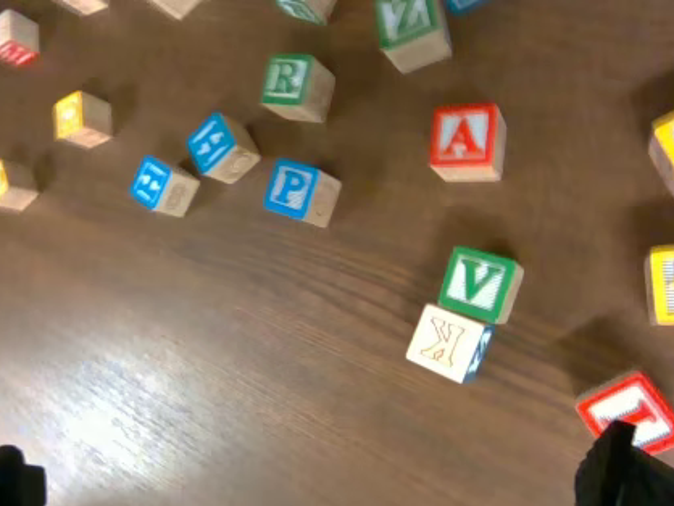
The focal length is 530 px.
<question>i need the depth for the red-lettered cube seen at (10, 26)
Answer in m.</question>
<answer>Estimated at 0.465 m.</answer>
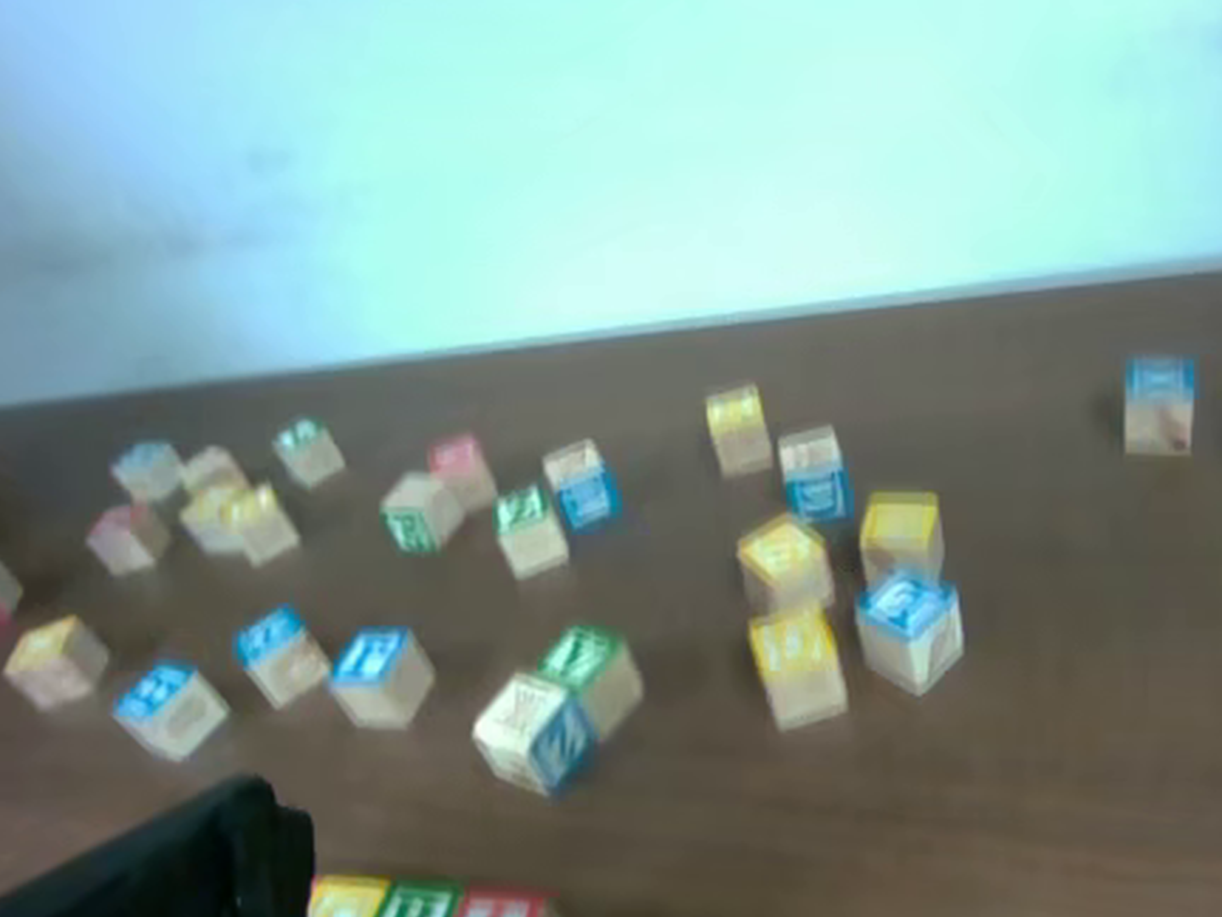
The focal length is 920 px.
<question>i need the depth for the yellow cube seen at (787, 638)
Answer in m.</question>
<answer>Estimated at 0.364 m.</answer>
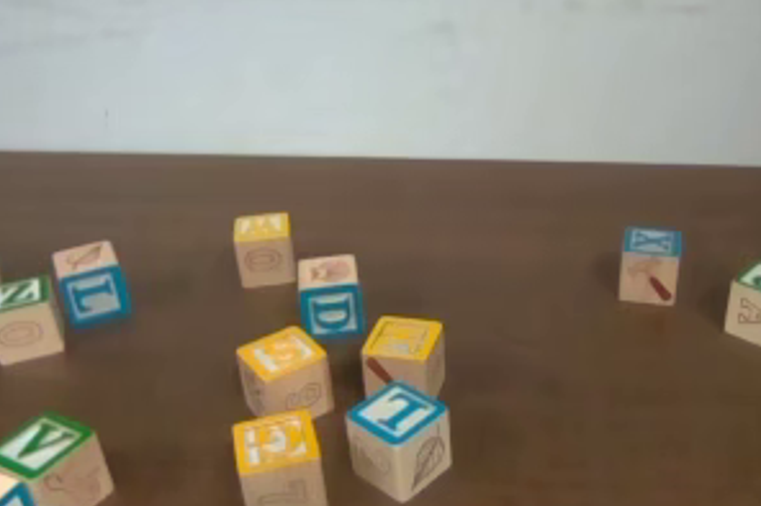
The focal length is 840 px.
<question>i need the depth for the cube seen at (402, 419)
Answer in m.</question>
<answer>Estimated at 0.327 m.</answer>
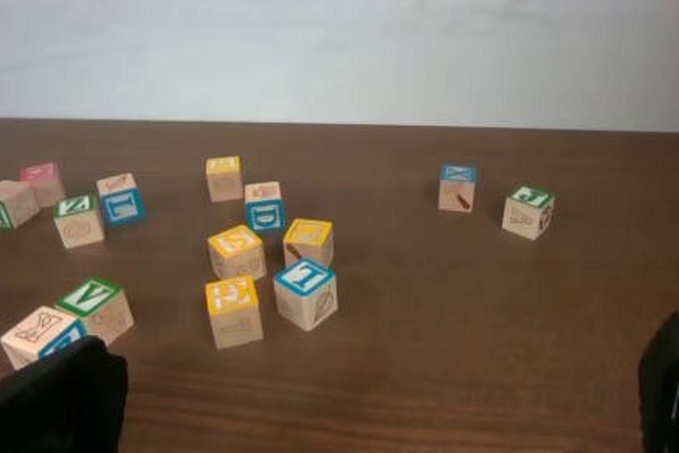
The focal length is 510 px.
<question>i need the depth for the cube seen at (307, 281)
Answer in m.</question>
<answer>Estimated at 0.326 m.</answer>
